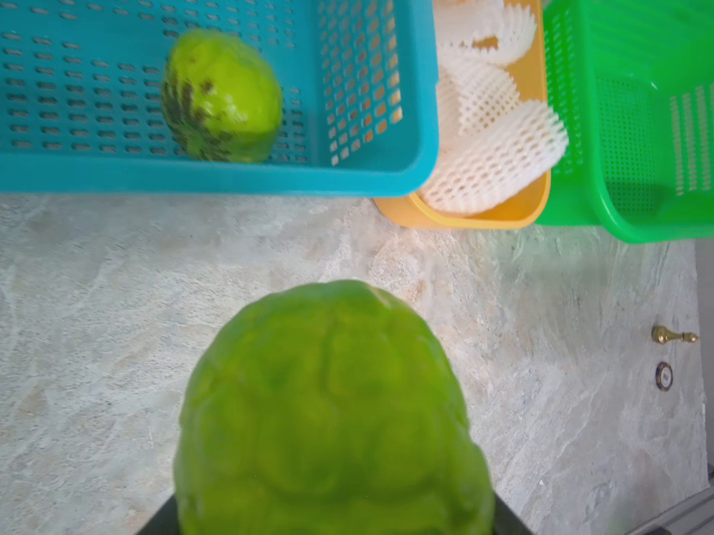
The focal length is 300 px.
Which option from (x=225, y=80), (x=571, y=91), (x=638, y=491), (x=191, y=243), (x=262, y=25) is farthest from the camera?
(x=638, y=491)

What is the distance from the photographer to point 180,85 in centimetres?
16.1

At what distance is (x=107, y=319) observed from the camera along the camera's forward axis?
18.3cm

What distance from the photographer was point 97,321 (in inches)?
7.12

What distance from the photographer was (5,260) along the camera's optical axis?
164 mm

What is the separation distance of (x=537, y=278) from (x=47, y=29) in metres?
0.467

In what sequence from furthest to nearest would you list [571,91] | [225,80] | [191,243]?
[571,91] → [191,243] → [225,80]

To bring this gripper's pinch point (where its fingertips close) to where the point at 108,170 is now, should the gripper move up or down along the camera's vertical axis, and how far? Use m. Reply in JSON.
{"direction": "up", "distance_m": 0.089}

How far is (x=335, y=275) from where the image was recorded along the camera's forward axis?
0.255 m

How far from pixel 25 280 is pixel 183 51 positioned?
159 millimetres

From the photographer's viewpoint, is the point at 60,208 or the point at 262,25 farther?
the point at 262,25

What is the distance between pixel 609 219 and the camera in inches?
10.34

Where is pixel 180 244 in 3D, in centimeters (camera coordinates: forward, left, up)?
(20.5, 12.6, 1.5)

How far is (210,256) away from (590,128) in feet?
1.013

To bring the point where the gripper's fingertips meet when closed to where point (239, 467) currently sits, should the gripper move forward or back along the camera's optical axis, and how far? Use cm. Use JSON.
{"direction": "back", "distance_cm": 4.6}

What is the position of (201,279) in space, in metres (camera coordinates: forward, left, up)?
(0.210, 0.114, -0.009)

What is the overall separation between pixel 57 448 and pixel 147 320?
0.285ft

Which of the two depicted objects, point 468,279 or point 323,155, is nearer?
point 323,155

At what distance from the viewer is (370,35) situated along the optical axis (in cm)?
20.8

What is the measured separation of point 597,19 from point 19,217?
0.550 m

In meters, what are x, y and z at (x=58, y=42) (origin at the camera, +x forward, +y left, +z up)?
(0.183, 0.190, 0.135)

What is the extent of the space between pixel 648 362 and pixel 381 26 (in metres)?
0.545

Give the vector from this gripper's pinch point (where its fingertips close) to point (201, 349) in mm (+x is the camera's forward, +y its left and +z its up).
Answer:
(114, 106, -1)

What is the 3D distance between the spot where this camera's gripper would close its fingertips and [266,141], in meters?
0.169

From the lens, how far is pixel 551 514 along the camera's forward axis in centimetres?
35.2

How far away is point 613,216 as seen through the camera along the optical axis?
26.2 centimetres

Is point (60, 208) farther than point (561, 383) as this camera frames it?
No
